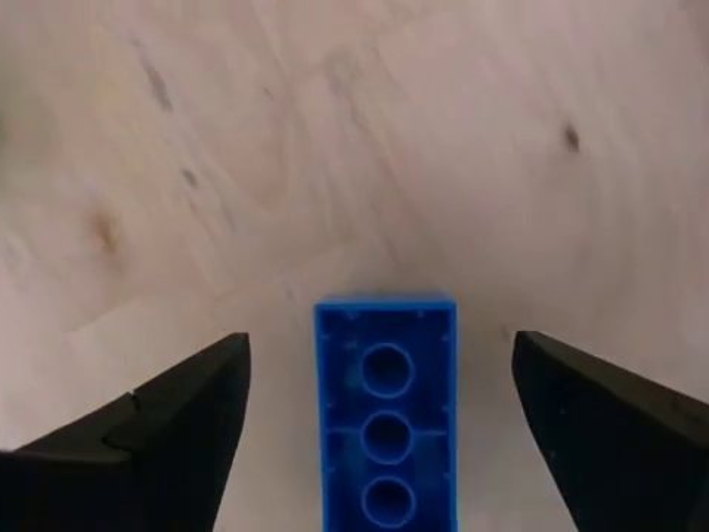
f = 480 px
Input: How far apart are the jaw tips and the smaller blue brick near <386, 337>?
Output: 0.3 cm
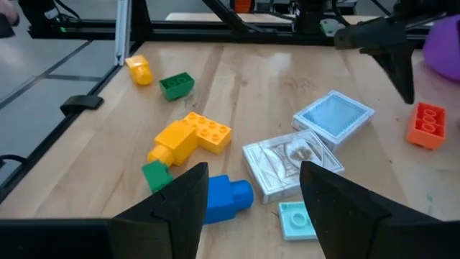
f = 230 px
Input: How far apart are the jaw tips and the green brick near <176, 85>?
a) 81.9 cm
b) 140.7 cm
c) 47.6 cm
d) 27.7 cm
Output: d
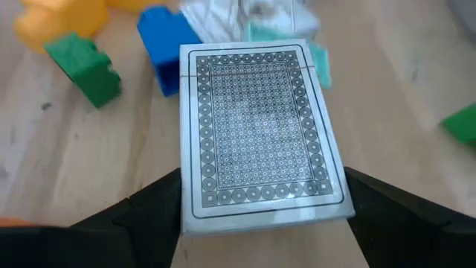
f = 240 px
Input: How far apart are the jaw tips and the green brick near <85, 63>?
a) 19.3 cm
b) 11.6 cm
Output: b
